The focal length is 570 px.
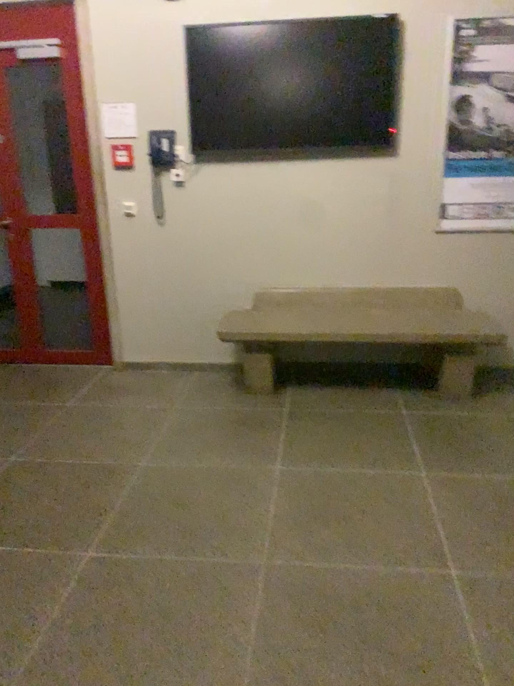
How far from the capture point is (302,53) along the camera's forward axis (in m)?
3.36

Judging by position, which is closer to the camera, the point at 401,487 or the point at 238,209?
the point at 401,487

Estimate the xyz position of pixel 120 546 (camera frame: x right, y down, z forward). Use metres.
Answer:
(-0.53, 0.83, 2.24)

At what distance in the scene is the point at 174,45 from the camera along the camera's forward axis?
11.4 feet

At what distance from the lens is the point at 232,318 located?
3666mm

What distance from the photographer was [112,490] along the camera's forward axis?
2.62m

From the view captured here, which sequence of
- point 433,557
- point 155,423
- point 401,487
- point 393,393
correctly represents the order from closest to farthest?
1. point 433,557
2. point 401,487
3. point 155,423
4. point 393,393

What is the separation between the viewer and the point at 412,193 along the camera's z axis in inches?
141

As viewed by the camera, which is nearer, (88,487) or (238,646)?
(238,646)

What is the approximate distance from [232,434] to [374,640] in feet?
4.89

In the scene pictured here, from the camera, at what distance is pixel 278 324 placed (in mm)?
3506

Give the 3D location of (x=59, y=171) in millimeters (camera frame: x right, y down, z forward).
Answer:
(-1360, -1131, 3922)

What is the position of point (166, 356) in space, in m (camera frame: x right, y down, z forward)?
(-0.65, 0.15, 4.12)

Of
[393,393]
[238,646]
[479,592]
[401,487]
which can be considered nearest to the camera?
[238,646]

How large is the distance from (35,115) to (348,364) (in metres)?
2.67

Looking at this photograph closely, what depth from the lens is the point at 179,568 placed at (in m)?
2.11

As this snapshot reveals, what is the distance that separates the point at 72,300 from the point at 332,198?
2.03 metres

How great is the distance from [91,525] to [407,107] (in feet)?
9.53

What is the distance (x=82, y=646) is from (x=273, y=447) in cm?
139

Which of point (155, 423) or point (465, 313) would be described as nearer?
point (155, 423)

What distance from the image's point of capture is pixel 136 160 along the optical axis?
12.2 ft

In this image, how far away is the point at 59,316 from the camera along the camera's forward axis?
4.25 metres

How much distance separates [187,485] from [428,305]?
1.94 meters
